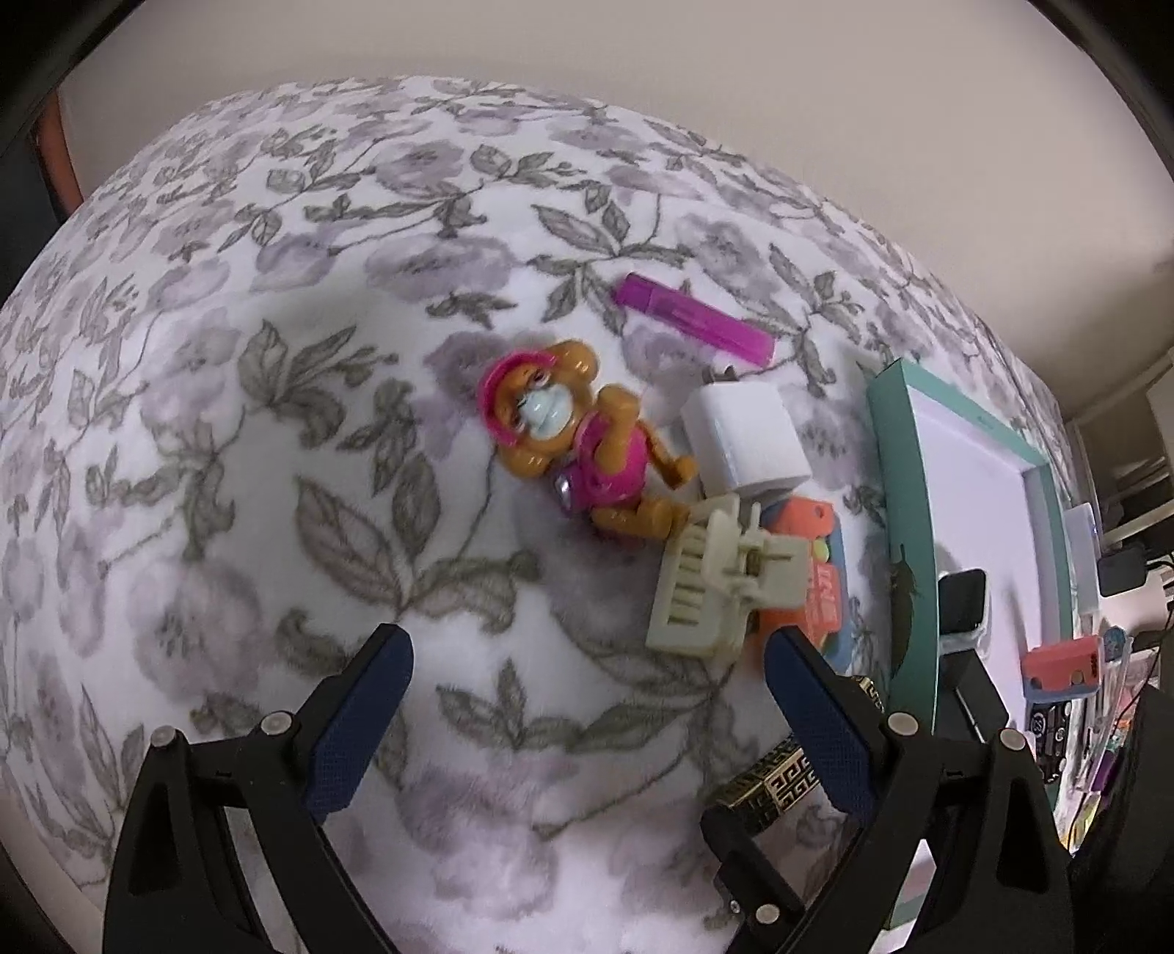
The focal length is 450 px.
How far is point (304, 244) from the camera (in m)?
0.176
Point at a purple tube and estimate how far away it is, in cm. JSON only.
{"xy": [694, 318], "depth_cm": 19.4}
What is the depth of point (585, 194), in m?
0.226
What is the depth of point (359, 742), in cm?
7.8
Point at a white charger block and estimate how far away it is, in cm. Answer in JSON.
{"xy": [745, 434], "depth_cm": 15.6}
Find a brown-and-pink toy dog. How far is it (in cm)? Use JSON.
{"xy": [565, 439], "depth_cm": 14.0}
